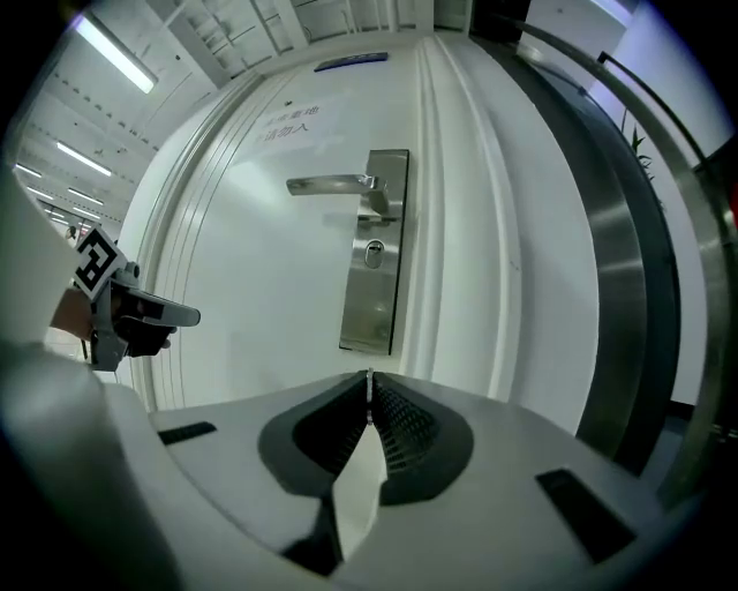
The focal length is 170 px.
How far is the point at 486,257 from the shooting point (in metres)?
0.17

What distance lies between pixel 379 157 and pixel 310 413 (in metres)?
0.35

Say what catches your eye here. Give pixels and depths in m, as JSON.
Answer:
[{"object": "key", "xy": [369, 394], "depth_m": 0.097}, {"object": "round keyhole", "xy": [374, 255], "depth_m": 0.235}, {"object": "lever handle", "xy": [330, 181], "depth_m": 0.193}]

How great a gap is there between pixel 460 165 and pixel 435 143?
73 mm

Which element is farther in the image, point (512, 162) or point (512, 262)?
point (512, 162)

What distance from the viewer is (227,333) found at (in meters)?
0.27

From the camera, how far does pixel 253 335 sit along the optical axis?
25.9 centimetres

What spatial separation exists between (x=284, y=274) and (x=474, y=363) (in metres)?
0.29

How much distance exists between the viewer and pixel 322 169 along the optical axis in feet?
0.94

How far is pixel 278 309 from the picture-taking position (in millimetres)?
256

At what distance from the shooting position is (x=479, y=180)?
0.612 feet

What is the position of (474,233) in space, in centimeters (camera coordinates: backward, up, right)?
(-18.3, 6.7, 12.1)

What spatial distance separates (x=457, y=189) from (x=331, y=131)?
31.7 cm

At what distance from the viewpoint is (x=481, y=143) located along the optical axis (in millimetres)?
190

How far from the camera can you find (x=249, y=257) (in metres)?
0.28

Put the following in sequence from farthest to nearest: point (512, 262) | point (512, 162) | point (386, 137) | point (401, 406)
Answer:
point (386, 137) > point (512, 162) > point (512, 262) > point (401, 406)

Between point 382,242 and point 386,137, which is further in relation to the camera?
point 386,137

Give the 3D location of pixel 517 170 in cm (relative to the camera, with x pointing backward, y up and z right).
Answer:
(-19.1, 18.7, 22.7)
